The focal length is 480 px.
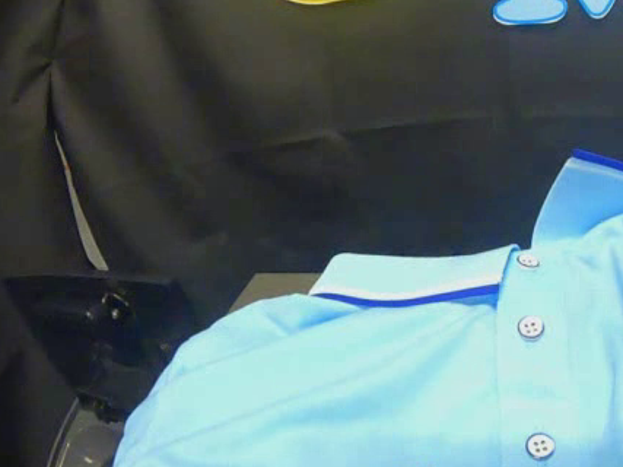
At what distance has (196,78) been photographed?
86.5cm

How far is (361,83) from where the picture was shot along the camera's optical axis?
78.5 cm

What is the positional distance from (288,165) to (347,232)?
0.18 meters

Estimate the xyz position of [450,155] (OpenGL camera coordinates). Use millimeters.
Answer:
(223, 151, -774)

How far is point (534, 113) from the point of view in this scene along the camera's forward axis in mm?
679

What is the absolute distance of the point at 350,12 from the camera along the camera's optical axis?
746 millimetres

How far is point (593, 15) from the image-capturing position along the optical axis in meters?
0.57

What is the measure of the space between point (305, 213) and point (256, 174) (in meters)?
0.13

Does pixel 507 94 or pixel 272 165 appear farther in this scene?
pixel 272 165

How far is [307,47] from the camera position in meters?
0.80

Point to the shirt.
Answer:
[558, 413]

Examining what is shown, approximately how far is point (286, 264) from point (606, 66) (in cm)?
70.2

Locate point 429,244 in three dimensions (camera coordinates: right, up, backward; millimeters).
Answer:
(216, -23, -855)

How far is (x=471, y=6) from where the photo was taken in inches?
25.95

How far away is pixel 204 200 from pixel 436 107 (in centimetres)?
48.3

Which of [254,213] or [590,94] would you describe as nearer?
[590,94]

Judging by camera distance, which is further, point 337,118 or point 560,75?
point 337,118

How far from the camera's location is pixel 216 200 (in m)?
0.94
